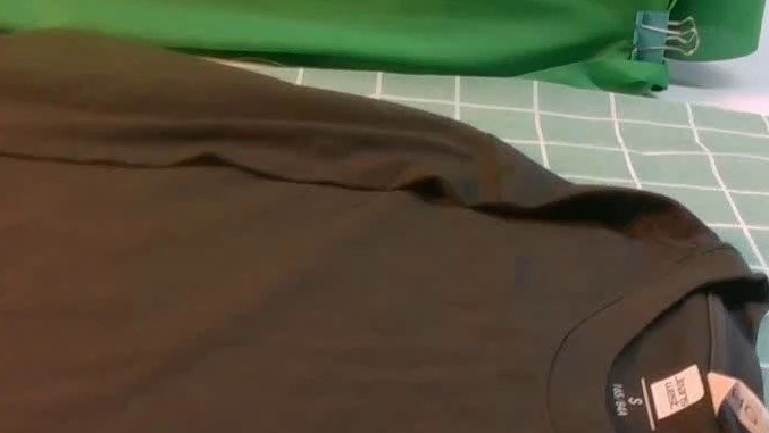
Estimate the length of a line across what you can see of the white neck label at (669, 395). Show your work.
Physical span ~ 2.4 cm
Edge pixels: (649, 405), (702, 381)
Apparent span = sqrt((702 - 649)**2 + (405 - 381)**2) = 58 px
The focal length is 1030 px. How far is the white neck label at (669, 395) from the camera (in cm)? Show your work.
Distance from the camera = focal length * physical span / apparent span = 1030 * 2.4 / 58 = 42.6 cm
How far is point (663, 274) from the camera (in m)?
0.504
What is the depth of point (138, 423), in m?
0.373
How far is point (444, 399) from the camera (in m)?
0.408
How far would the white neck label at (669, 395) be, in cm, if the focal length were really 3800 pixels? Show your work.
Distance from the camera = focal length * physical span / apparent span = 3800 * 2.4 / 58 = 157.2 cm
